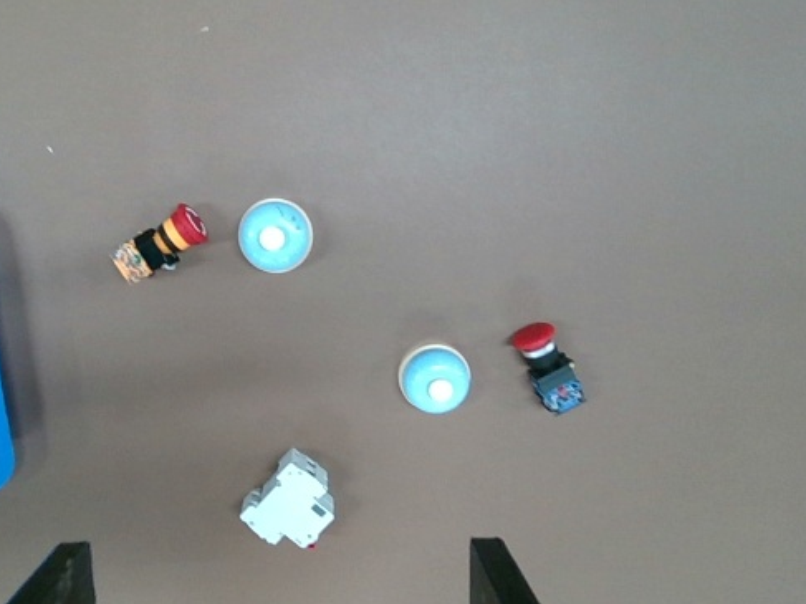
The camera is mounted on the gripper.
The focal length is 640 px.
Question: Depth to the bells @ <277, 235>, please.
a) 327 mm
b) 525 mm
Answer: b) 525 mm

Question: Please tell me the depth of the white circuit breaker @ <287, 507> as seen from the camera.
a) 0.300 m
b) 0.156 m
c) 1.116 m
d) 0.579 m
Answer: d) 0.579 m

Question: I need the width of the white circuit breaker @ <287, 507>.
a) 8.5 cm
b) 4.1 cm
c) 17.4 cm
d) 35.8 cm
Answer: a) 8.5 cm

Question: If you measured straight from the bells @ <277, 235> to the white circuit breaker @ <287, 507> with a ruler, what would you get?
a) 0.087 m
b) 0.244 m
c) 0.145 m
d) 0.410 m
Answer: b) 0.244 m

